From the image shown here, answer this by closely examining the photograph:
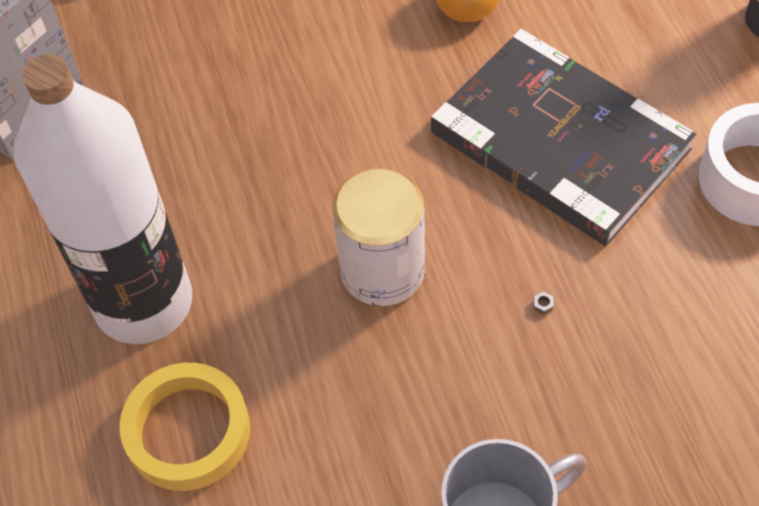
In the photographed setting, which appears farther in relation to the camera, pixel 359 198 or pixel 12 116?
pixel 12 116

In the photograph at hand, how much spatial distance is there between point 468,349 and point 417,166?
0.637 ft

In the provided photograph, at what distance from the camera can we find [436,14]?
1227mm

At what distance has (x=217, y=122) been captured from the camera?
3.833ft

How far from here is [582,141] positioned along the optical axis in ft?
3.64

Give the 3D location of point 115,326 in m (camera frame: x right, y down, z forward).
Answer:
(-0.221, 0.062, 1.025)

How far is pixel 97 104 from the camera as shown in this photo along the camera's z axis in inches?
33.19

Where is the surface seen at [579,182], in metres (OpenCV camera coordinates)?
(0.178, -0.063, 1.088)

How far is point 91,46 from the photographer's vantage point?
1.22 meters

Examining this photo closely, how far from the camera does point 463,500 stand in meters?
0.96

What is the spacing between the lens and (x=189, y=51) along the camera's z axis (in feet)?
3.98

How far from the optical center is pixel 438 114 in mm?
1133

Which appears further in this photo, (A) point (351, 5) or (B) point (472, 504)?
(A) point (351, 5)

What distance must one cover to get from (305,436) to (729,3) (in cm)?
61.2

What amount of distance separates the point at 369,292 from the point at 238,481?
0.19m

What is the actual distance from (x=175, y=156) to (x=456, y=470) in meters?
0.43

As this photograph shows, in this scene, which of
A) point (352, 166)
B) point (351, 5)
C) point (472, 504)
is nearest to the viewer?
point (472, 504)

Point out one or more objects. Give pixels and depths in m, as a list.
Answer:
- nut [545,298]: 1.051 m
- can [379,236]: 0.966 m
